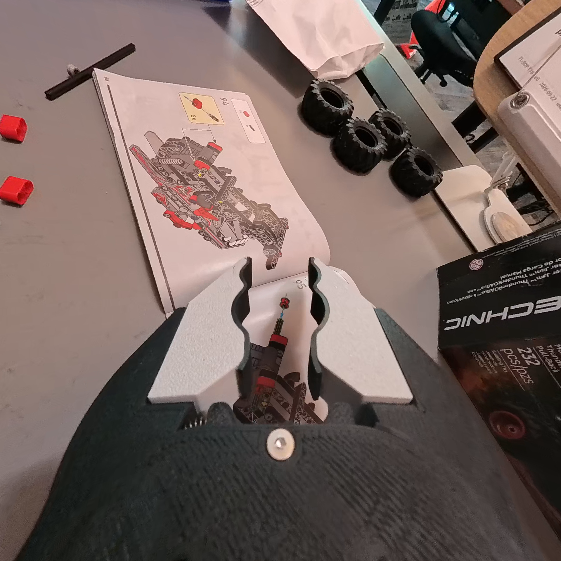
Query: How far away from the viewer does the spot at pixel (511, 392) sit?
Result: Its depth is about 0.17 meters.
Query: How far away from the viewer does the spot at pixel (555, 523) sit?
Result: Its depth is about 0.18 meters.
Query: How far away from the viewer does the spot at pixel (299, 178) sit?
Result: Its depth is about 0.22 meters.
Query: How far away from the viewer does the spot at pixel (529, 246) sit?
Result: Its depth is about 0.18 meters.
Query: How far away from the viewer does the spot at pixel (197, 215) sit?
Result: Its depth is about 0.16 meters.
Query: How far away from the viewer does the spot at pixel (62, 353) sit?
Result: Its depth is about 0.12 meters.
